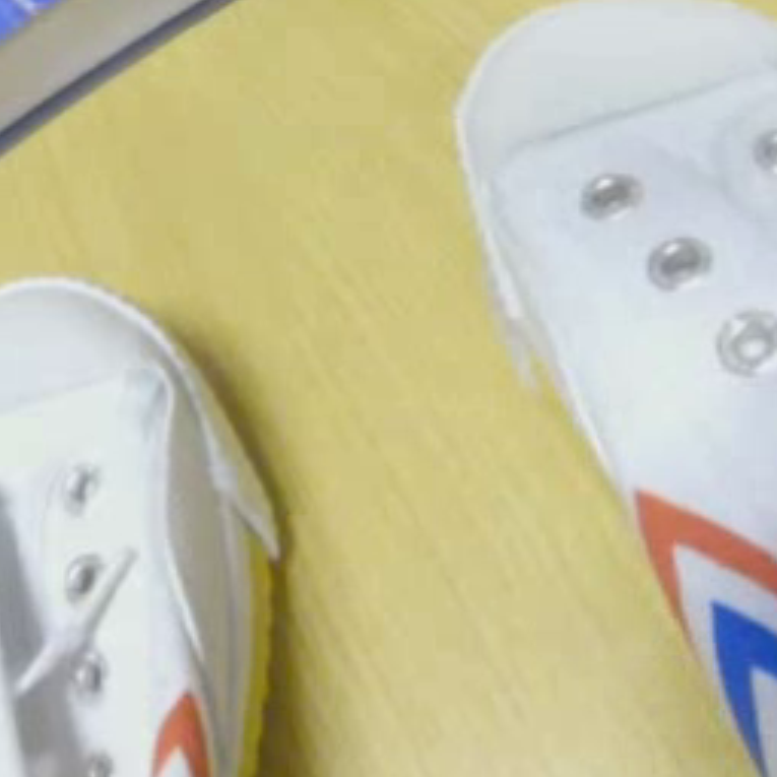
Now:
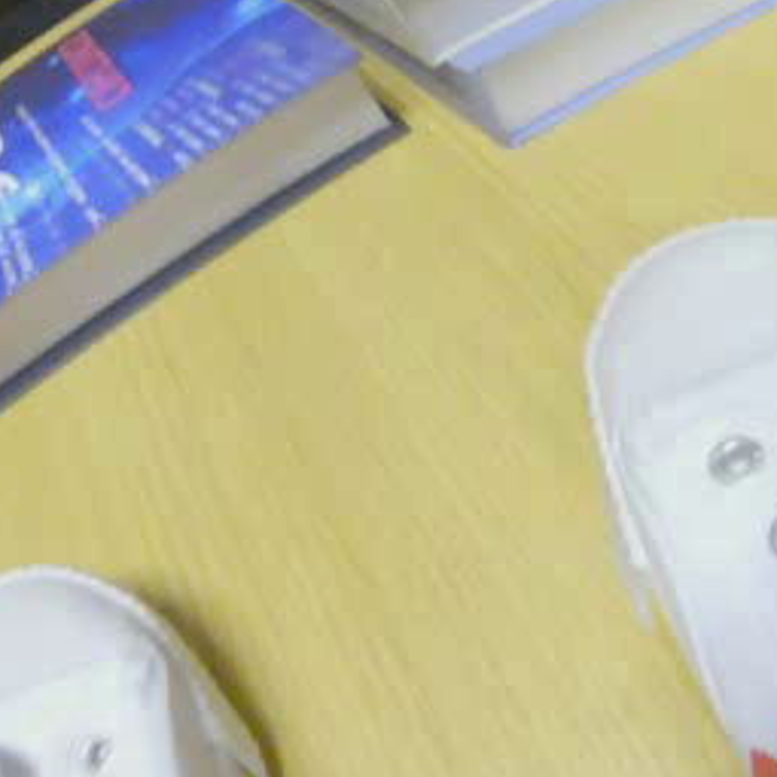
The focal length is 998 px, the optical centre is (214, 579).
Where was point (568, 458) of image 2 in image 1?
[452, 245]
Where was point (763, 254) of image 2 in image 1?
[644, 21]
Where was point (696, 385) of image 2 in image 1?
[567, 133]
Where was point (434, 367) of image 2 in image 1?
[316, 166]
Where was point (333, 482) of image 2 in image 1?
[210, 281]
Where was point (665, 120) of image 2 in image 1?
out of view
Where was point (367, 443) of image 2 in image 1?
[245, 242]
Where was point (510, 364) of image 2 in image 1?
[394, 159]
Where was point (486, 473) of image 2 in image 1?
[366, 263]
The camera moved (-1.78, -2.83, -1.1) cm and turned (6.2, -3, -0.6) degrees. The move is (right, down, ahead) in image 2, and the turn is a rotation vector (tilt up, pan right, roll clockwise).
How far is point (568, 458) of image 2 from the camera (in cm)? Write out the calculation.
Same point in image 1: (452, 245)
Lens distortion: too large to triangulate
Depth by eye ≈ 21.5 cm
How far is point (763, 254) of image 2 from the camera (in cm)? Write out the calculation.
Same point in image 1: (644, 21)
Lens distortion: too large to triangulate
Depth by eye ≈ 16.1 cm
